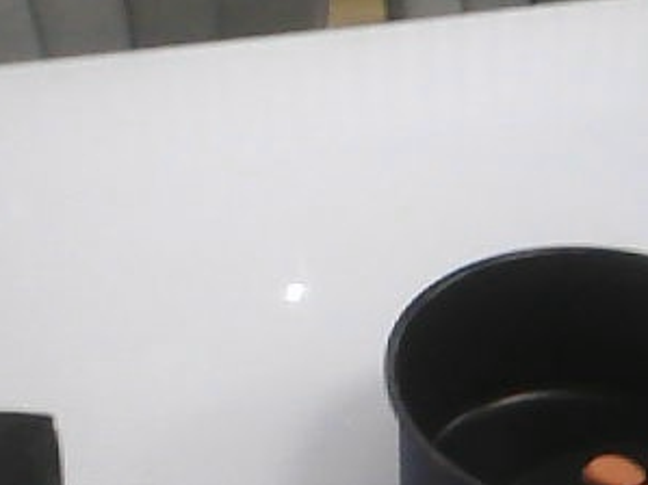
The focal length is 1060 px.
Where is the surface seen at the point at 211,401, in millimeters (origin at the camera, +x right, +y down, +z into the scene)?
(-56, 79, 532)

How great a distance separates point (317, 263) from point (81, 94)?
1.002 feet

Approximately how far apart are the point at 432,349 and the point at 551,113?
37.4 cm

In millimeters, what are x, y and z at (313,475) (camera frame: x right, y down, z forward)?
(-5, 106, 485)

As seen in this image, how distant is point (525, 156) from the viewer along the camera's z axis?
2.398 ft

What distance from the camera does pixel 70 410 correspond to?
21.03 inches

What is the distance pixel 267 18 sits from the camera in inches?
52.67

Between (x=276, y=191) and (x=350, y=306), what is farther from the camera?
(x=276, y=191)

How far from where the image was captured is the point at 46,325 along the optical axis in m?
0.593

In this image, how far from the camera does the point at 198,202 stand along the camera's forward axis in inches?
27.54

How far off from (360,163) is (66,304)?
0.746 ft

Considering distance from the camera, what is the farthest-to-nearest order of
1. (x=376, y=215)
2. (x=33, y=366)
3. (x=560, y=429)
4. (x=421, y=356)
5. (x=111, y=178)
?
(x=111, y=178)
(x=376, y=215)
(x=33, y=366)
(x=560, y=429)
(x=421, y=356)

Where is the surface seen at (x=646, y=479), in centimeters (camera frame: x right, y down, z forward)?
(14.3, 10.5, 46.4)

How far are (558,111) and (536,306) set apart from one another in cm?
34.2

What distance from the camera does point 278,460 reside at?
0.495 metres

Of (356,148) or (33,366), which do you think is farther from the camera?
(356,148)

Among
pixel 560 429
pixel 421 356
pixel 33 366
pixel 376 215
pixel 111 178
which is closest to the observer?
pixel 421 356

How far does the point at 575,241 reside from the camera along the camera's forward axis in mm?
640

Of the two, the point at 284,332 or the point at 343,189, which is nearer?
the point at 284,332

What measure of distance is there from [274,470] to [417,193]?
261 mm

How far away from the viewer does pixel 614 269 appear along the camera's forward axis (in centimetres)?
46.3

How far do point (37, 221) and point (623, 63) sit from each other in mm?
475

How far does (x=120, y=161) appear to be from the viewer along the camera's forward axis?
2.455ft
